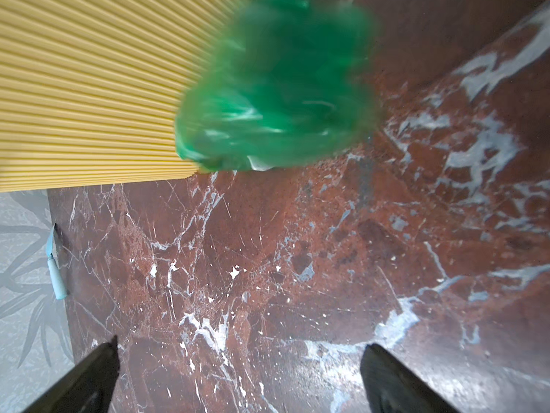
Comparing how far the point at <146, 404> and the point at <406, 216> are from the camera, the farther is the point at <146, 404>.
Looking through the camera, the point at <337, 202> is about 178mm away.
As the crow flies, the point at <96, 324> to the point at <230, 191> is 479mm.
